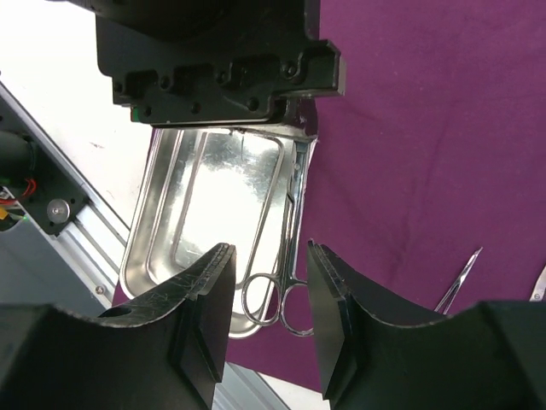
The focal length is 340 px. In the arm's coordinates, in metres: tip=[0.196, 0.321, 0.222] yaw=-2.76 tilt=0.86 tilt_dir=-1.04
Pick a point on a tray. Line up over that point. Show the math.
Tray: pixel (213, 196)
Spot straight below the gripper: (301, 217)
Gap right in the image ≈ -0.097 m
Gap up in the image ≈ 0.022 m
Image right, in the arm's axes = (cos(yaw), sin(yaw)) = (cos(-2.76), sin(-2.76)) = (-0.928, -0.372)
Image up, in the arm's axes = (-sin(yaw), cos(yaw)) = (0.372, -0.928)
Move = gap right * image right + gap up * image up = -0.097 * (-0.928, -0.372) + 0.022 * (0.372, -0.928) = (0.098, 0.016) m
New position = tip + move = (0.196, 0.321) + (0.098, 0.016) = (0.294, 0.337) m
Distance to move = sqrt(0.098^2 + 0.016^2) = 0.099 m
Lined up to begin with (within 0.02 m)? 0.099 >= 0.02, so no
